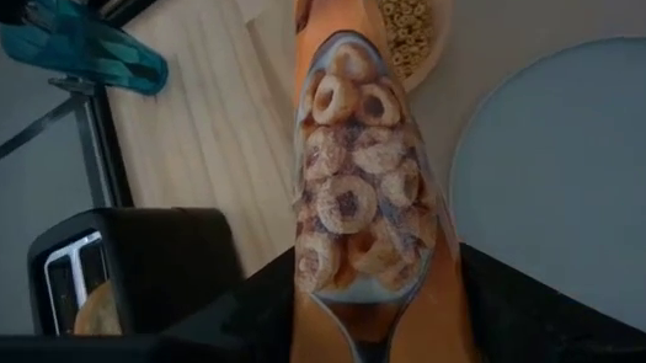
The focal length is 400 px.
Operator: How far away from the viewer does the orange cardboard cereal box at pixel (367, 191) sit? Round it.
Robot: Approximately 8 centimetres.
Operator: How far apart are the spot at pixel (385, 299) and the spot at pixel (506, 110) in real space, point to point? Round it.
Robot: Estimated: 34 centimetres.
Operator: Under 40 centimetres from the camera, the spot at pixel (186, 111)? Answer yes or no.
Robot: no
